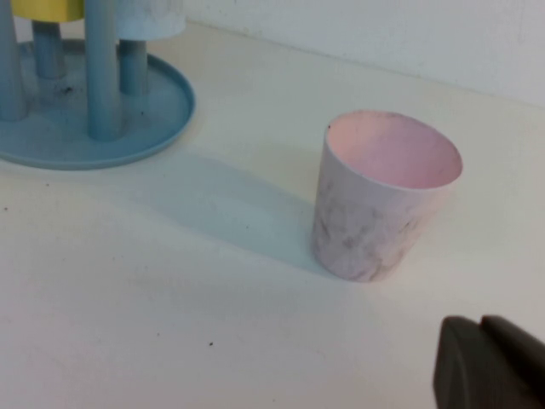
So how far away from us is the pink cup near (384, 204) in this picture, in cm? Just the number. 28.0
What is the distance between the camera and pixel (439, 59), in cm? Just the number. 57.0
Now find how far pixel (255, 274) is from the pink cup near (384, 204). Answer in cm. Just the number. 9.8
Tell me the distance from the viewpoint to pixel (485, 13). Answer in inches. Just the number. 20.9
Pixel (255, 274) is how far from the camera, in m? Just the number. 0.330
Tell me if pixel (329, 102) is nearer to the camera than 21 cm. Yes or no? no
